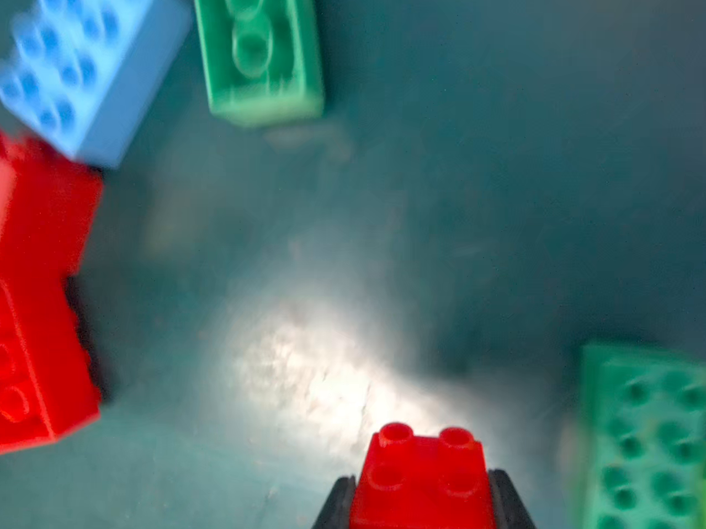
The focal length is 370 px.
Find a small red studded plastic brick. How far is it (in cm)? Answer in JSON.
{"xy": [422, 514], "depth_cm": 7.7}
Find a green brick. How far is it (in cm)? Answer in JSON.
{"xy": [256, 22], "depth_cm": 11.6}
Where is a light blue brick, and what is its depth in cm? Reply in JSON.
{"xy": [99, 36], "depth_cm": 12.1}
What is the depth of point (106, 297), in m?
0.154
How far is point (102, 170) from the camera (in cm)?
14.8
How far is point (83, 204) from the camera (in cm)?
14.3
